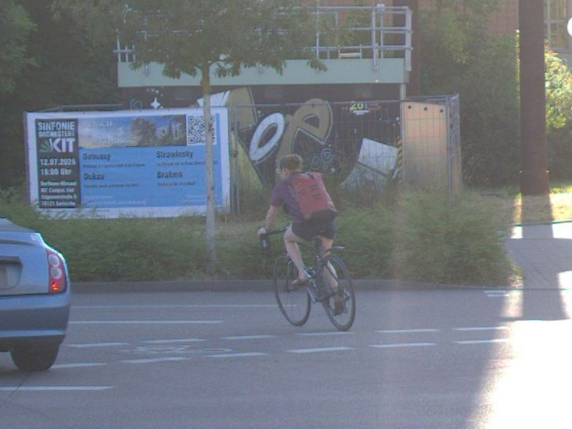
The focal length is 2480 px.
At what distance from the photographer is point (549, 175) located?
155 feet

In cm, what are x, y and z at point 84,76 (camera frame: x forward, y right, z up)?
(4879, -394, 269)

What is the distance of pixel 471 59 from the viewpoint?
2080 inches

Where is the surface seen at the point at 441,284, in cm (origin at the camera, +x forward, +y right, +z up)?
(2941, 184, -82)

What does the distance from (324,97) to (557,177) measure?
299 inches

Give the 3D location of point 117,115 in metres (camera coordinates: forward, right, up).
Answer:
(40.65, -2.75, 1.61)

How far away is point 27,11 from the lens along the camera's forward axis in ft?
143

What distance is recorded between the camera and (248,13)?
3021cm

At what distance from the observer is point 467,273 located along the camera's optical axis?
2966 centimetres

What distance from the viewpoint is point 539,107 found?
50.5 m

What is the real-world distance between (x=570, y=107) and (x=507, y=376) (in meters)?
35.2

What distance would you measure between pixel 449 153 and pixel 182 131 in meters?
4.57

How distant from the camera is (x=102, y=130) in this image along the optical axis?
4065cm

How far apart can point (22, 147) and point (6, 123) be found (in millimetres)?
591

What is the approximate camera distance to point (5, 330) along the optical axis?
54.5ft

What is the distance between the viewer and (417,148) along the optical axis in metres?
41.0
